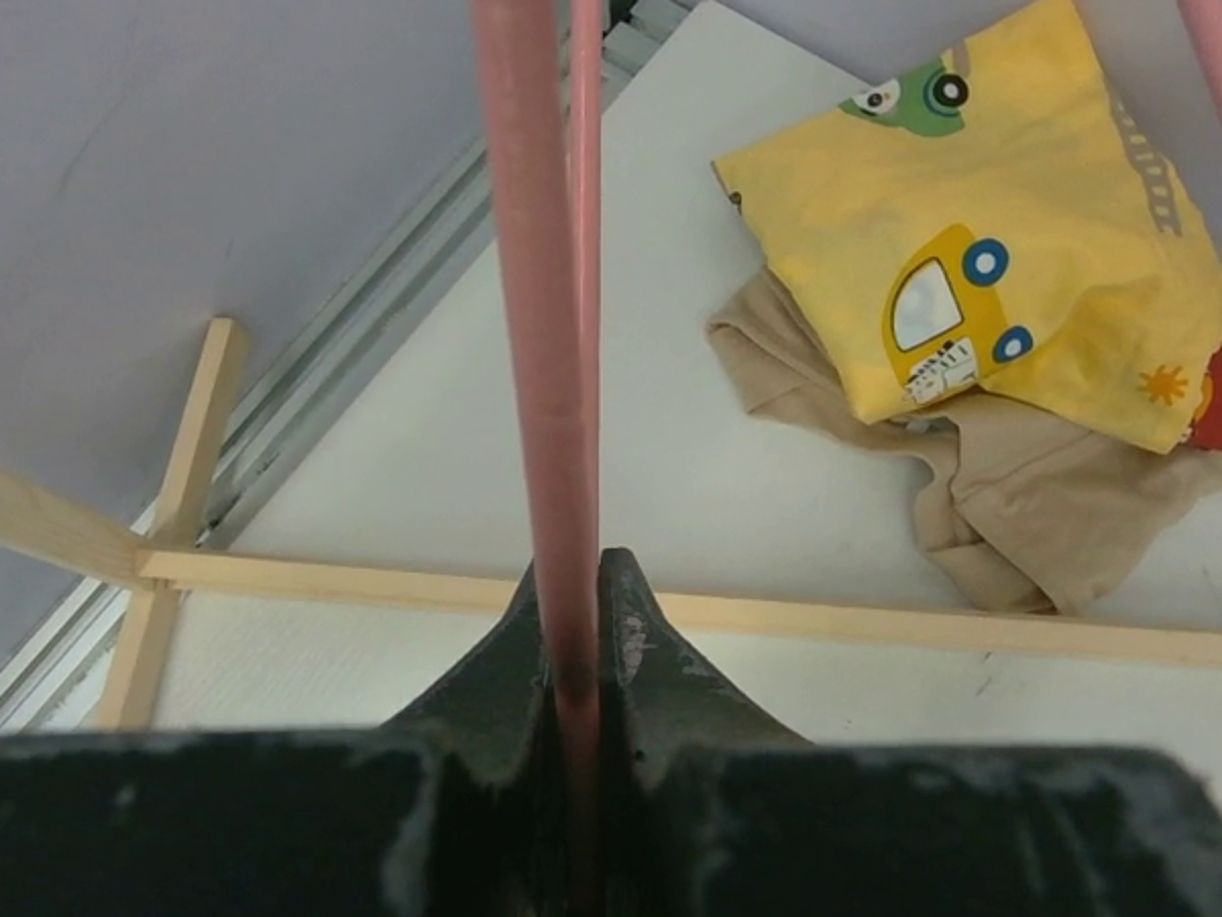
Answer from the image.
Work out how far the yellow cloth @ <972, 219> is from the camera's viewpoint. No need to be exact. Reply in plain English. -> It's about 362 mm away.
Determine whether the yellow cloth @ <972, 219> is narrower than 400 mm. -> yes
